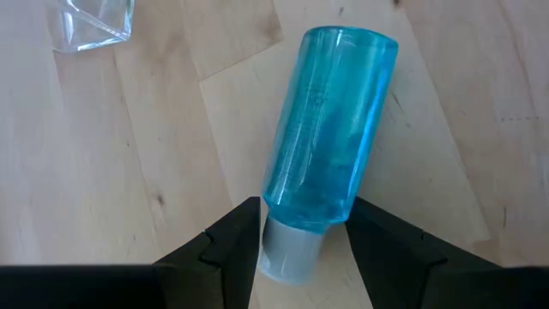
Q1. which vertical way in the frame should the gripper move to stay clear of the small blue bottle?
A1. Down.

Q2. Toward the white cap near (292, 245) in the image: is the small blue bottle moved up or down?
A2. Down.

